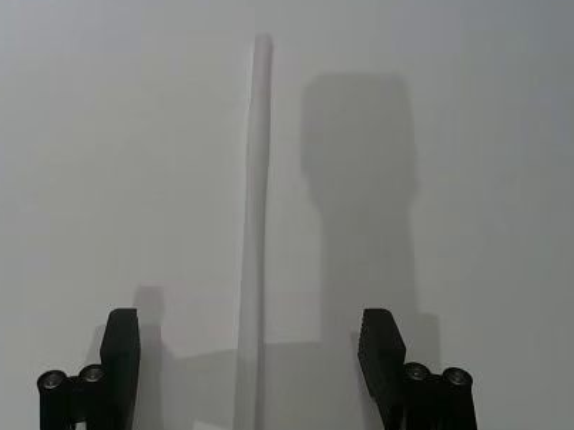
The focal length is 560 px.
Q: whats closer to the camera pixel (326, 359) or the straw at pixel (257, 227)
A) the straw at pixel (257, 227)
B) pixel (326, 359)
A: B
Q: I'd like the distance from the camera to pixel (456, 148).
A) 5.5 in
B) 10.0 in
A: B
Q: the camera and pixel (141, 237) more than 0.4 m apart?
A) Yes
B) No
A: B
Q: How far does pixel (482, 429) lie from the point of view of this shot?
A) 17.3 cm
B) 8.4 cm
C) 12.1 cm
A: A
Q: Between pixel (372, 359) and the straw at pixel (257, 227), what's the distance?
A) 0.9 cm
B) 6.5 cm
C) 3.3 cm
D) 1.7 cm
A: B
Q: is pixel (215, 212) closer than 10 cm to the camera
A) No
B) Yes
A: A
